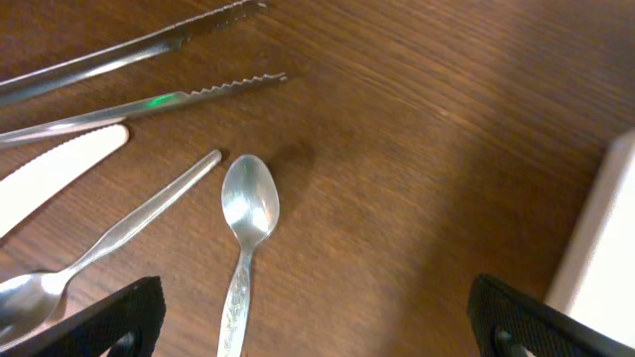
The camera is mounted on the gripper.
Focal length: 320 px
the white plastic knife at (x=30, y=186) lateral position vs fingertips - Left 14.4 centimeters
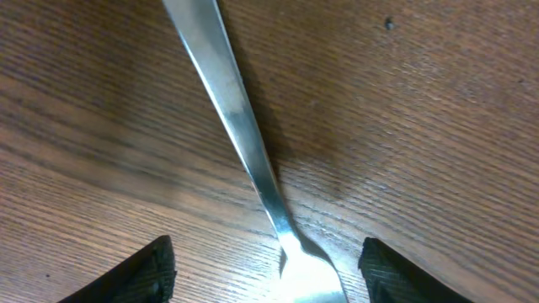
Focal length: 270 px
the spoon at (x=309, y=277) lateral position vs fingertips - Right 1.9 centimeters
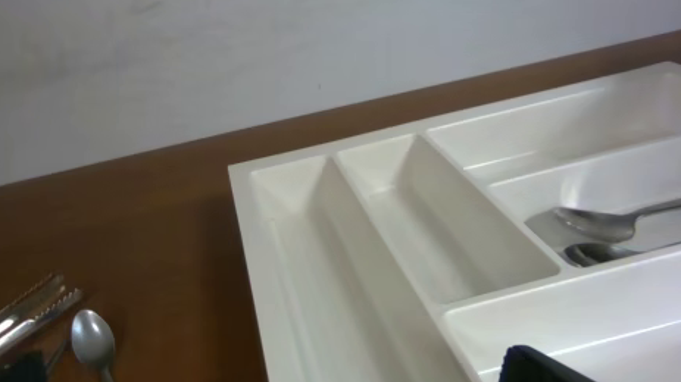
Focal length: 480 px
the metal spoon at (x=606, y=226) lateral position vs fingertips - Right 24.1 centimeters
